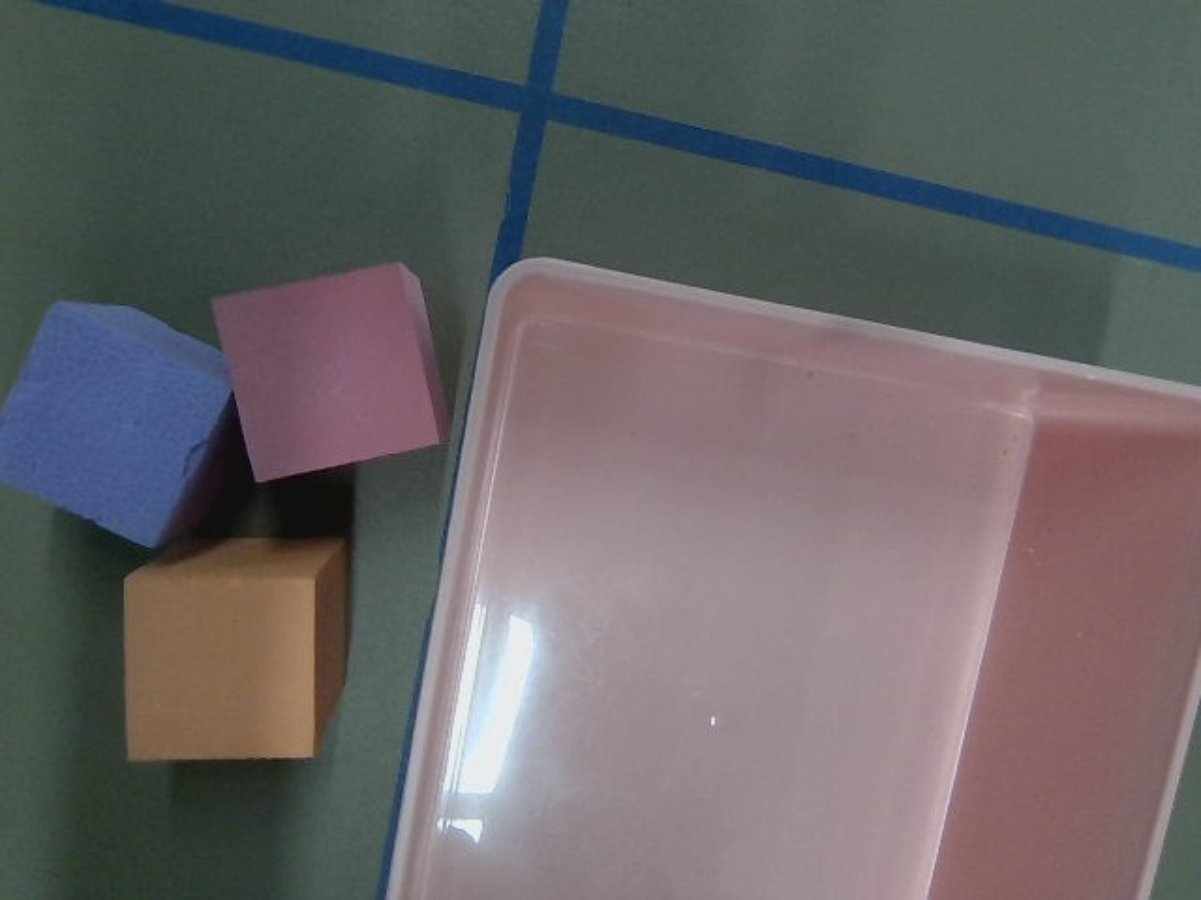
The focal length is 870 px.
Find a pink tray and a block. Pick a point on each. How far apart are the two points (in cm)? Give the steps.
Pink tray: pixel (819, 604), depth ≈ 36.5 cm
Block: pixel (235, 623), depth ≈ 28.3 cm
Gap across the image ≈ 21.1 cm
Depth gap = 36.5 − 28.3 = 8.2 cm
Straight-line distance = √(gap across the image² + depth gap²) = √(21.1² + 8.2²) = 22.6 cm
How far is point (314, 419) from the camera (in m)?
0.278
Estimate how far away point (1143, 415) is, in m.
0.305
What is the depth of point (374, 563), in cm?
34.3
